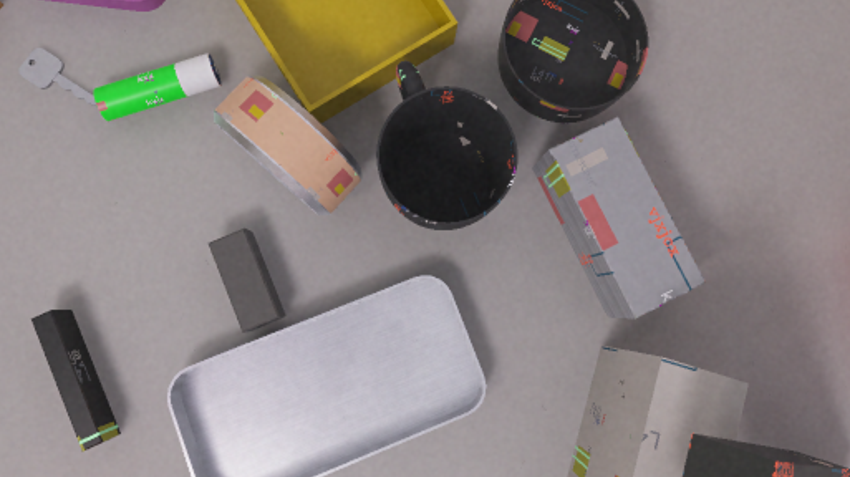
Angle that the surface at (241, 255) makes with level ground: 0°
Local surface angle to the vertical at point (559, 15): 90°
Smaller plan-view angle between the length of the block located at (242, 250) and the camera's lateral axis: 67°
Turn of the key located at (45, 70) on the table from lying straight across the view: 33°
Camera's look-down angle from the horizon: 85°
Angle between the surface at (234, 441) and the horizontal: 0°
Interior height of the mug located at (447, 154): 70 millimeters
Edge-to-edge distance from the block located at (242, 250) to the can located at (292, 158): 33 millimeters
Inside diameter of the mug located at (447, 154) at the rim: 72 millimeters
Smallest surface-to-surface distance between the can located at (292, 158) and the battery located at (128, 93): 30 millimeters
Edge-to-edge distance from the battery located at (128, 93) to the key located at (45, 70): 3 millimeters
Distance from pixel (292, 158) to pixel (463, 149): 125 millimeters
